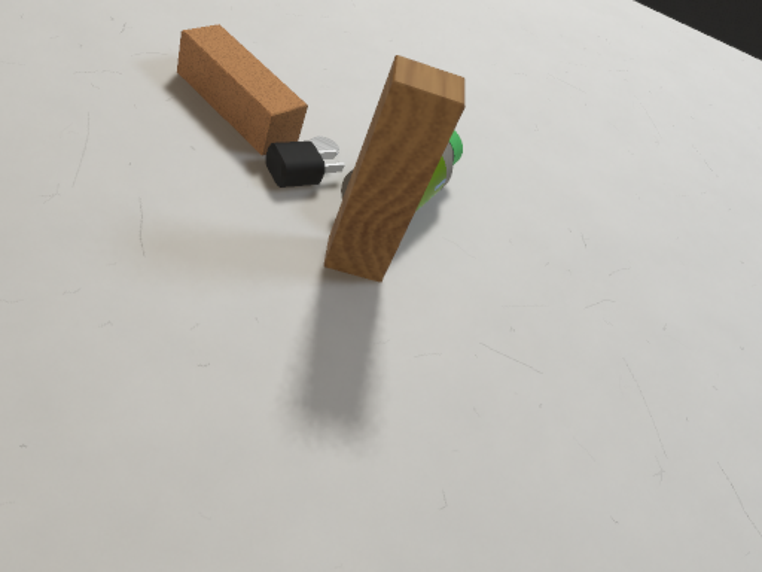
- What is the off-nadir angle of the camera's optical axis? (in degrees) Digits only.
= 45
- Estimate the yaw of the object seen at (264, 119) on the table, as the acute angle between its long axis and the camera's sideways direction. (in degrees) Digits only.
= 45
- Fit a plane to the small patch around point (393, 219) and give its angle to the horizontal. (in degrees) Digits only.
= 90
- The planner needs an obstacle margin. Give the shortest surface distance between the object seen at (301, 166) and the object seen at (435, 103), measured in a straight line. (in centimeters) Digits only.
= 4.1
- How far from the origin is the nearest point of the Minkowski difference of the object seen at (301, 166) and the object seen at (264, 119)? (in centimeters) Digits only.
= 0.5
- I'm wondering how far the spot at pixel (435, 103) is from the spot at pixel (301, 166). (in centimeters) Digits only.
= 12.9
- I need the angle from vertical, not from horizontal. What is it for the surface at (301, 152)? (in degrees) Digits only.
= 90
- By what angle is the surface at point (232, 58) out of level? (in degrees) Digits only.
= 0
